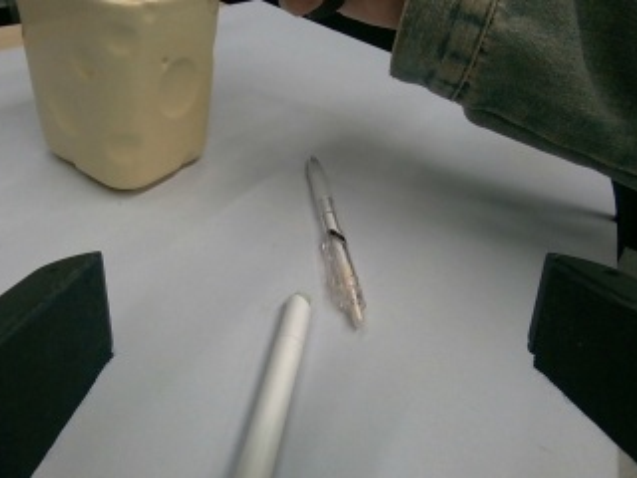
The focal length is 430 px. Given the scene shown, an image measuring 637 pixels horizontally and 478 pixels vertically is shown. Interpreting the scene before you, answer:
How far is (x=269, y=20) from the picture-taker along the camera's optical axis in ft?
1.809

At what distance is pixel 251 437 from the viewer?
6.53 inches

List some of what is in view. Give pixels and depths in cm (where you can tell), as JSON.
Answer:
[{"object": "clear plastic ballpoint pen", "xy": [335, 243]}, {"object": "white cylindrical pen", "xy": [277, 389], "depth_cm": 18.0}]

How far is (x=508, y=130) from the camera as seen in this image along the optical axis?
272 millimetres

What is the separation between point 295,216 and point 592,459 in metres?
0.197

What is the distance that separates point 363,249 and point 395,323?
5.6 centimetres

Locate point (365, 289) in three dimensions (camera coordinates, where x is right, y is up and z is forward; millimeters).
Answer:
(26, -29, 251)

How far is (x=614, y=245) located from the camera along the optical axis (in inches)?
13.85

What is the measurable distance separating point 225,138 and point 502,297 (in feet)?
0.732

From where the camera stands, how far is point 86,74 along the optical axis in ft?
0.665

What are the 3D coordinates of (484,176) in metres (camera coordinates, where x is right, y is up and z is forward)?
(0.142, 0.054, 0.384)

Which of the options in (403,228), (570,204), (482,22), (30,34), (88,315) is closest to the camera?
(88,315)

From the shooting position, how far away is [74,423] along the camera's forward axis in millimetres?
159

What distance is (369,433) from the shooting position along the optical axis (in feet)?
0.621

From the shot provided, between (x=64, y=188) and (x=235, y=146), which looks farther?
(x=235, y=146)

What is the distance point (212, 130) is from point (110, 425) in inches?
9.14

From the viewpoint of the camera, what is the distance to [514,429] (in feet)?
0.688

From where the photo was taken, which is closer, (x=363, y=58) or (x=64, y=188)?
(x=64, y=188)
